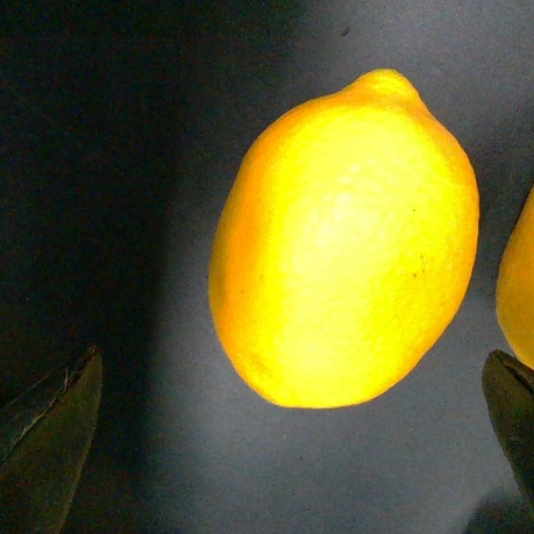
<question>how wide the lemon is in mm?</question>
<answer>Roughly 72 mm</answer>
